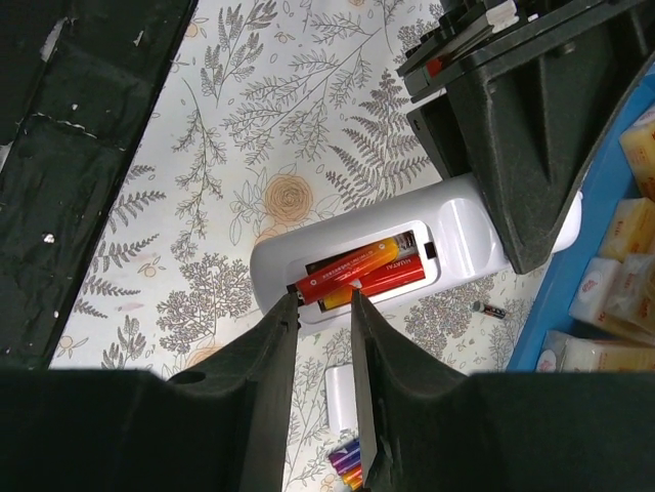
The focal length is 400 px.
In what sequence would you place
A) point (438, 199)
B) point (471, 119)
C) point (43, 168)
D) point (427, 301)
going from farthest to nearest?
point (427, 301) → point (43, 168) → point (438, 199) → point (471, 119)

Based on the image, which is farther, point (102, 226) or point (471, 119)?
point (102, 226)

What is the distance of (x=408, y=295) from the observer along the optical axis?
16.5 cm

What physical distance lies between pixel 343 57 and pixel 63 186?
227 millimetres

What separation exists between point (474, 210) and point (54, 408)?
152 millimetres

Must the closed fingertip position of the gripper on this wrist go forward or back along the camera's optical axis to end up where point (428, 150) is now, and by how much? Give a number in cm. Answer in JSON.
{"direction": "forward", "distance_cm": 3.5}

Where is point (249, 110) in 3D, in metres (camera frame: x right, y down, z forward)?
(-0.059, -0.105, 0.301)

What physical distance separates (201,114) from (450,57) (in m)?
0.205

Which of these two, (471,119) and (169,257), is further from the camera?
(169,257)

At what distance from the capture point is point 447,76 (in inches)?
5.29

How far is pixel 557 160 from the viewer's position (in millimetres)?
147

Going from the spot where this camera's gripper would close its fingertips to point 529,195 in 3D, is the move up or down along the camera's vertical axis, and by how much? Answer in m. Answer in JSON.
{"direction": "up", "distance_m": 0.040}

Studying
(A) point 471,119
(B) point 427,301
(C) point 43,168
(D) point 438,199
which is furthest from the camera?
(B) point 427,301

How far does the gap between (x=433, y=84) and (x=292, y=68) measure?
0.193 m

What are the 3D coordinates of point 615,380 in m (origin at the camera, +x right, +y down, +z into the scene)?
(0.024, 0.011, 0.034)

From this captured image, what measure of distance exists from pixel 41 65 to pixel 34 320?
6.60 inches

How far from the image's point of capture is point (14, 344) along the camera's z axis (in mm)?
268

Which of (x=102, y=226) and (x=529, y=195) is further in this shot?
(x=102, y=226)

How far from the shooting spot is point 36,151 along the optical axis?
0.260m

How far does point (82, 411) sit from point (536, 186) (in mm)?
157

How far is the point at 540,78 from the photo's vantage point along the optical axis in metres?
0.132

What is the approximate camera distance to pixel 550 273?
41.9 centimetres

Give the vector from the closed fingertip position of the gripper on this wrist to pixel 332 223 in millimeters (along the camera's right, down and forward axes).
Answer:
(3, -30, 12)

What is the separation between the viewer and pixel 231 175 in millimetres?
303

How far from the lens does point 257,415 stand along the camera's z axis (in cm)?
6.7

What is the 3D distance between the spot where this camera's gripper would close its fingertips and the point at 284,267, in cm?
2.2

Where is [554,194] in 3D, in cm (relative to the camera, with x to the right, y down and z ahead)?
(8.6, -2.1, 15.1)
